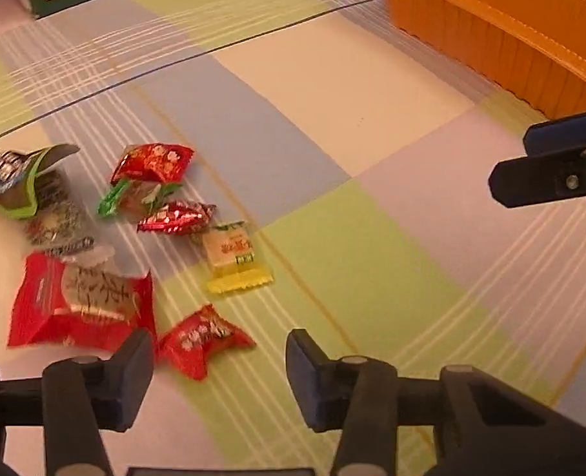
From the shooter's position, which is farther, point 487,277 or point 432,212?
point 432,212

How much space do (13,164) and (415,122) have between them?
0.872 ft

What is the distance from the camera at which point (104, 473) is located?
0.059 meters

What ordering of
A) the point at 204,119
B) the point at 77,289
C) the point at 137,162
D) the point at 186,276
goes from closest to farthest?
the point at 77,289 → the point at 186,276 → the point at 137,162 → the point at 204,119

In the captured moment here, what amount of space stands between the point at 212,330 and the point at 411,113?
0.227 m

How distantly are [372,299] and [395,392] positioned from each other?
0.153 metres

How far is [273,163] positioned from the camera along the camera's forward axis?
0.972ft

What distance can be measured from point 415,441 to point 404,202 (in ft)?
0.467

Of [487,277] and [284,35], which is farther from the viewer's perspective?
[284,35]

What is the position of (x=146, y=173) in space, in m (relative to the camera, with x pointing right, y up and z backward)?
(-0.083, 0.037, -0.263)

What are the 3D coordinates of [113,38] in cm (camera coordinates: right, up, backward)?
(-15.4, 17.7, -37.8)

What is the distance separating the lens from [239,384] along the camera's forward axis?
209 millimetres

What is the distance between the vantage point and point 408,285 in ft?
0.818

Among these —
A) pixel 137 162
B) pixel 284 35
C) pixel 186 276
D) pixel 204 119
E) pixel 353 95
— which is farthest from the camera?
pixel 284 35

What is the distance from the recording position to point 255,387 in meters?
0.208

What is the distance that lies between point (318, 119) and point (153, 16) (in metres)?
0.209

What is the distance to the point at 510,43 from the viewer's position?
0.327 meters

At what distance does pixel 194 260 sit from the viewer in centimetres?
24.7

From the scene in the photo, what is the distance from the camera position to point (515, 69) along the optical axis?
0.347 m

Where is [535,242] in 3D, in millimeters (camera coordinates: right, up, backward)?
(153, -4, -275)

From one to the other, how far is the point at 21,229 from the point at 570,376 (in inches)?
12.46

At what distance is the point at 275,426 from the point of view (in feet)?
0.648

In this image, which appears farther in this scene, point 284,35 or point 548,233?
point 284,35
